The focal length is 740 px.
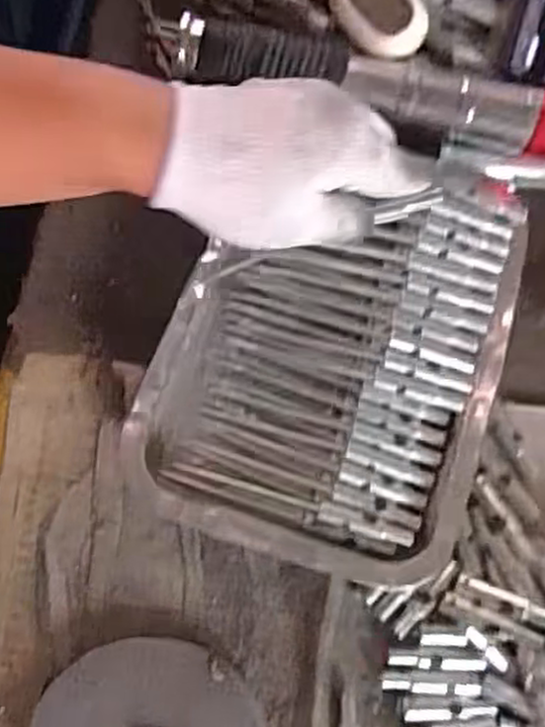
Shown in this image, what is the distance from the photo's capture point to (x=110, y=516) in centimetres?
39.7

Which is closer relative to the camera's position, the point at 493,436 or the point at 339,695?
the point at 339,695

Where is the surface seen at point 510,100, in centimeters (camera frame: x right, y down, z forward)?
(13.2, -14.9, 47.4)

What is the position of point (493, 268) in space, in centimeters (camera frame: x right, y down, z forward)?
(12.2, -5.2, 46.5)

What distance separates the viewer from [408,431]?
0.430m

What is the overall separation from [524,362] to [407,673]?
0.199m

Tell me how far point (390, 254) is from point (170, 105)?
18.1 cm

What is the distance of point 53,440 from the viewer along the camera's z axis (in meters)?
0.402

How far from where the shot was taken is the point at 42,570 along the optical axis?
15.06 inches

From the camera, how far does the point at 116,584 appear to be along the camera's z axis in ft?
1.273

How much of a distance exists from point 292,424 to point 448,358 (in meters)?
0.094

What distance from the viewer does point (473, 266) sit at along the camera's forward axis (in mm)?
460

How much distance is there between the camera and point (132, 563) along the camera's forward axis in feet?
1.291

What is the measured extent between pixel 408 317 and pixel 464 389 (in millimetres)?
50

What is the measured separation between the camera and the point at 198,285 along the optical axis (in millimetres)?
417

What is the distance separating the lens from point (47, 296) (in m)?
0.431

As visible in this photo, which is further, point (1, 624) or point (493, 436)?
point (493, 436)

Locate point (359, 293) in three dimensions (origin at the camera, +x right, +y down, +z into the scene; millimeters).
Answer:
(47, -39, 450)

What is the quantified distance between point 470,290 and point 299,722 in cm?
25.9

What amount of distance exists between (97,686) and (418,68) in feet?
1.311

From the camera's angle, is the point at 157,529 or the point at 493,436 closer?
the point at 157,529
